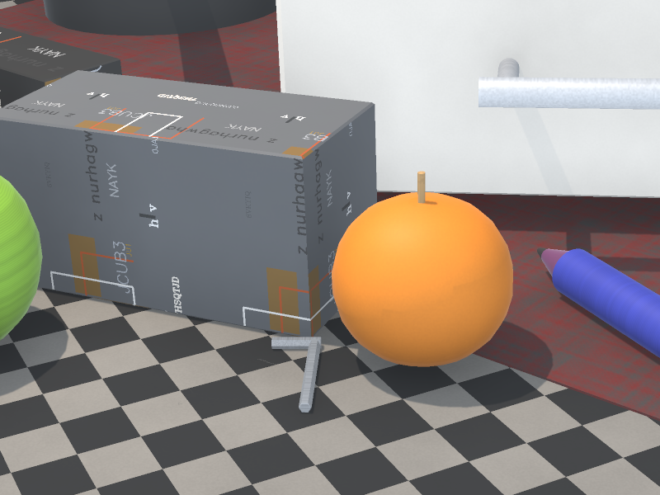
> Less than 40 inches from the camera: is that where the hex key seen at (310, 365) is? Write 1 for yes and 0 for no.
1
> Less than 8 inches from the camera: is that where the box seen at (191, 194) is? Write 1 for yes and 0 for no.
0
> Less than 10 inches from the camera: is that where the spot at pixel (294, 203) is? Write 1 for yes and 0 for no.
0
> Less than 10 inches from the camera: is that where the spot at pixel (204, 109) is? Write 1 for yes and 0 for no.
0
